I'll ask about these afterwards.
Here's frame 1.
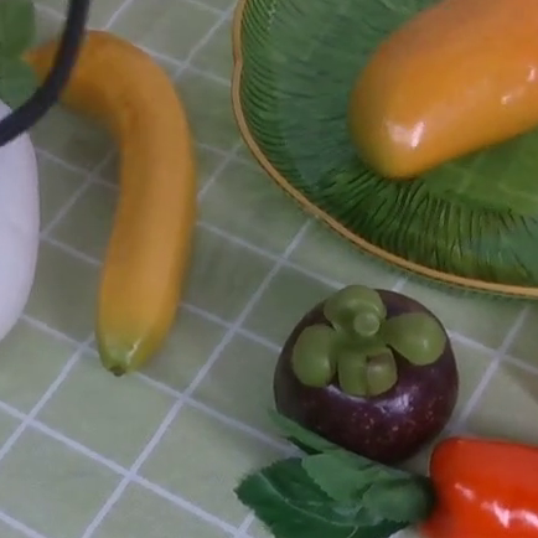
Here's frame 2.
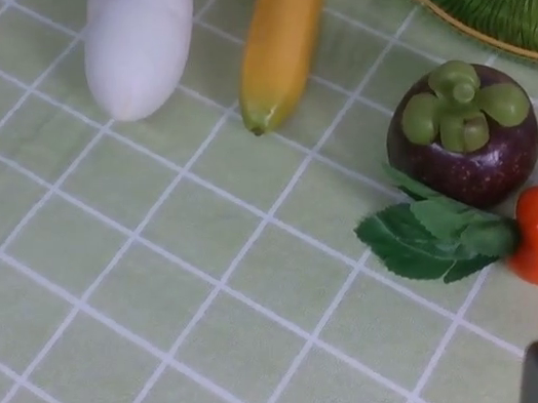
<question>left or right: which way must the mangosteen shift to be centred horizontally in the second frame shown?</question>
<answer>Left.</answer>
